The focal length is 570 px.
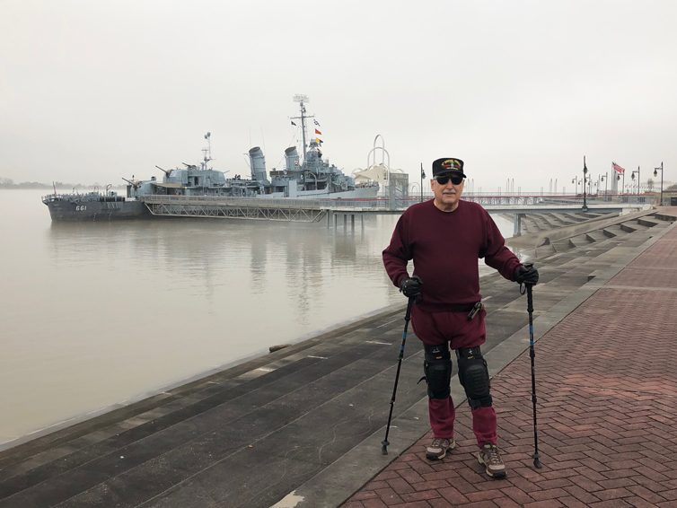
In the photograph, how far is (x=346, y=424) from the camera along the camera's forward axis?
486 cm

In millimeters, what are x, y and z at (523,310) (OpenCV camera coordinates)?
(3200, 973, 9891)

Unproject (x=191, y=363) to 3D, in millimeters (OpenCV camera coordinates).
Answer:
(-2902, 2156, 11273)

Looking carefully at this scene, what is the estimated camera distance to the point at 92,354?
1236 centimetres

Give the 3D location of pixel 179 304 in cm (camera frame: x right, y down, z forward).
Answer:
(-516, 164, 1847)

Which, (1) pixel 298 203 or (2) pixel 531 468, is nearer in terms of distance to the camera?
(2) pixel 531 468

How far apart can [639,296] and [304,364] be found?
6.24m

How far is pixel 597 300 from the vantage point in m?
9.78

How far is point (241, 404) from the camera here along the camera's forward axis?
571cm

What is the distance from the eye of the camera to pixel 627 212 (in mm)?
44312

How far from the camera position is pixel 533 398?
398cm

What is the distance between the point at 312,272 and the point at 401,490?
2415 centimetres

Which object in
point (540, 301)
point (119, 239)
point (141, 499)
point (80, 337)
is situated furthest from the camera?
point (119, 239)

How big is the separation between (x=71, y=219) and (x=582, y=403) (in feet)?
272

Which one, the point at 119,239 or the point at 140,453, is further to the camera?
the point at 119,239

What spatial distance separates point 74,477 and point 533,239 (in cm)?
3865

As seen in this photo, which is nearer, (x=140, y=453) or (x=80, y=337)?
(x=140, y=453)

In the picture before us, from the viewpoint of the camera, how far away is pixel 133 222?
77.4 m

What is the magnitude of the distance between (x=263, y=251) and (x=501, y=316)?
31.1m

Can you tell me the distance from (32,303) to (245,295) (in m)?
7.30

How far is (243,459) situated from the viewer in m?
4.22

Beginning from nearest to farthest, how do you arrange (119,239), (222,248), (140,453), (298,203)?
(140,453), (222,248), (119,239), (298,203)

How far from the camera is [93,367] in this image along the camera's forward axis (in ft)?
37.0
